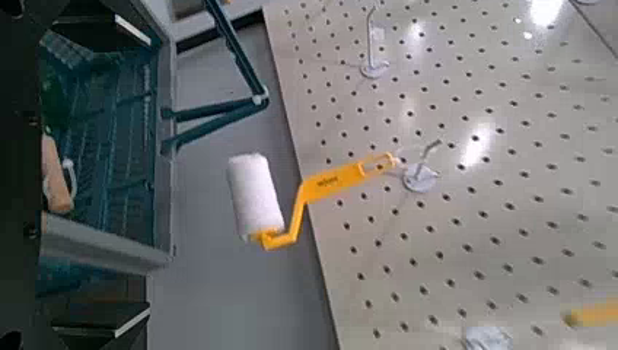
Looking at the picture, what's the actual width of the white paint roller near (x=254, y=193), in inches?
1.5
